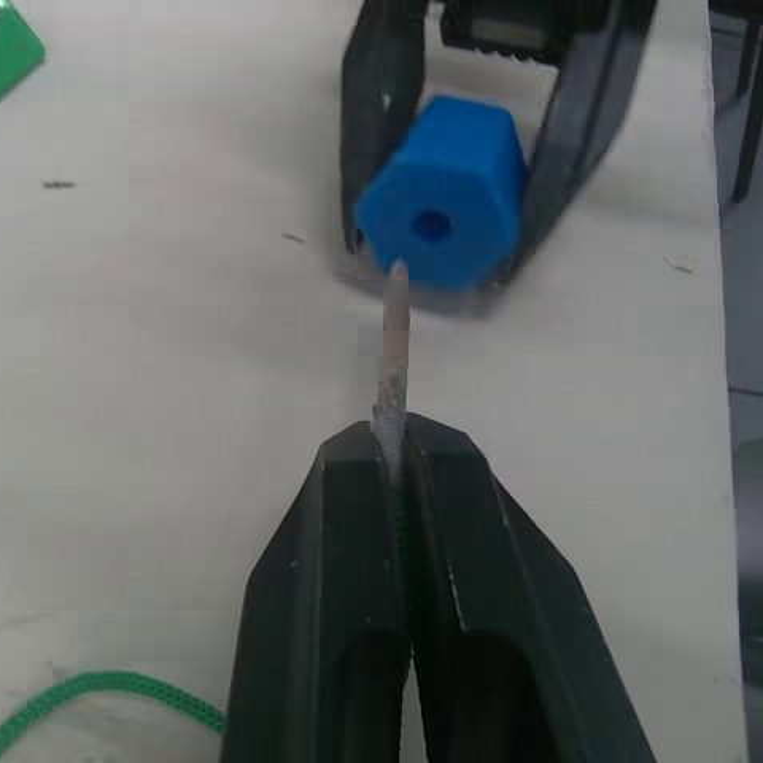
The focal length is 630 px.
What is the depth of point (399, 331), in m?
0.11
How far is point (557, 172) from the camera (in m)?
0.13
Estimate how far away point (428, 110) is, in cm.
13.5
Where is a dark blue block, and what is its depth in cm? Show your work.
Position in the image: (441, 188)
Edges: (394, 155), (518, 242)
Size in the image = sqrt((518 - 394)^2 + (242 - 155)^2) = 151 px
True size ≈ 3.1 cm
Depth = focal length * true size / size in the image = 630 * 3.1 / 151 = 12.9 cm
